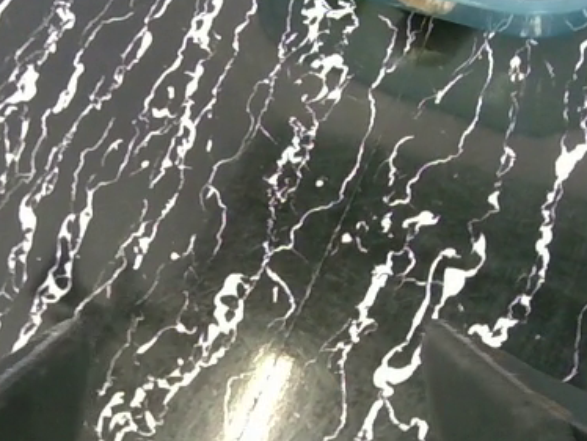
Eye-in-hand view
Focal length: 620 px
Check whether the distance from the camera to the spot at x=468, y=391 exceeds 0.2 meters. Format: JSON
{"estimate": false}
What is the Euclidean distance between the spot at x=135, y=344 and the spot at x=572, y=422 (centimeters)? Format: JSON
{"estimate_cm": 41.6}
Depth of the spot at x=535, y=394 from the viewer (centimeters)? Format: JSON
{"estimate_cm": 9.7}
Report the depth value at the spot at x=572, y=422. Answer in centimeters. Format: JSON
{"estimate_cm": 8.5}
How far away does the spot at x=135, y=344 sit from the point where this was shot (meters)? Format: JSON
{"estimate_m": 0.463}
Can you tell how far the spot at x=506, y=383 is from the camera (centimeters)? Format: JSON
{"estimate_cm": 10.3}
